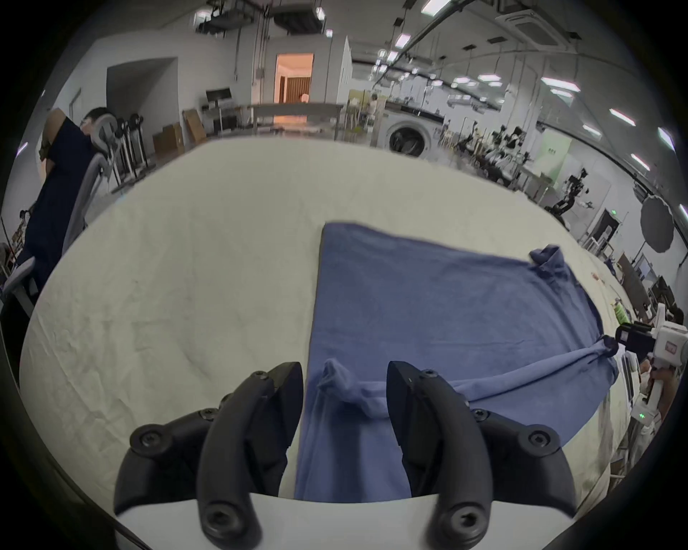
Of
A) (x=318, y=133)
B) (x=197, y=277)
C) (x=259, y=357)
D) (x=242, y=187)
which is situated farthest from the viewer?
(x=318, y=133)

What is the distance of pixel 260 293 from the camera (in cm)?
19.7

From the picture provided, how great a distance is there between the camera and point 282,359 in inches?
6.17

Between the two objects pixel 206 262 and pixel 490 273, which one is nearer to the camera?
pixel 206 262

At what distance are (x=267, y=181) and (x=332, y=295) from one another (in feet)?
1.027

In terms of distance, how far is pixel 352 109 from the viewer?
473.3 cm

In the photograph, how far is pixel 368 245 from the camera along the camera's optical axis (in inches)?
10.15

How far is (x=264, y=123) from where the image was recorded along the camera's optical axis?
4709 millimetres

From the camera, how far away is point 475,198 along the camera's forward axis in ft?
1.666

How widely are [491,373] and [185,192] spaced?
0.596m

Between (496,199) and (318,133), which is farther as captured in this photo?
(318,133)

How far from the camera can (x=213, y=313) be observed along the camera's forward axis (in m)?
0.172

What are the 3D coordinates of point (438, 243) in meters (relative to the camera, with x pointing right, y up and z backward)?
(0.150, 0.052, -0.300)

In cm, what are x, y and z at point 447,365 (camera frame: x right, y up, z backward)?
(10.1, -8.8, -17.0)

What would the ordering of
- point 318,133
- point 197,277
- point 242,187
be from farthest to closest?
point 318,133 > point 242,187 > point 197,277

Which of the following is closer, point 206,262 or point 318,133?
point 206,262

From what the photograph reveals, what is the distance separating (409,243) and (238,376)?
258mm

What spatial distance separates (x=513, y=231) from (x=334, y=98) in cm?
657.6

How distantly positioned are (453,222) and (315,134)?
4.774 m

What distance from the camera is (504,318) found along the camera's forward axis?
217 mm

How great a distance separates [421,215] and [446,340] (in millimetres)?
255

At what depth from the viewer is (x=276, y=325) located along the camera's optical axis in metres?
0.177

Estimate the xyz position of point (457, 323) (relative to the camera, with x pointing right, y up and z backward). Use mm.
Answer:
(128, -55, -204)
